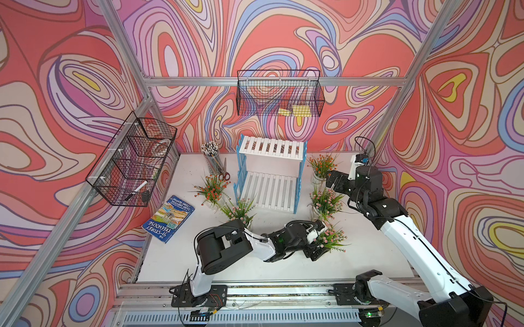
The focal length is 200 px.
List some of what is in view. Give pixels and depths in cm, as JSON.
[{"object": "pencil cup holder", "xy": [210, 149], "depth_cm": 98.6}, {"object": "red handled scissors", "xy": [225, 176], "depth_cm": 111.1}, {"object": "aluminium rail front", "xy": [313, 303], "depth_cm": 74.0}]
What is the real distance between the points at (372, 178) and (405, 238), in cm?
15.9
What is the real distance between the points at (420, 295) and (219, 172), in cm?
93.3
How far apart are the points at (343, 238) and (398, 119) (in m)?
0.691
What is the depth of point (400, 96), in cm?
96.0
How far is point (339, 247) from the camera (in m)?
0.734
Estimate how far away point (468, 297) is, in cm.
41.6
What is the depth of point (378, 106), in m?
1.042
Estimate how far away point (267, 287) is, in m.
0.775
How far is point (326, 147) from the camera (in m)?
1.260
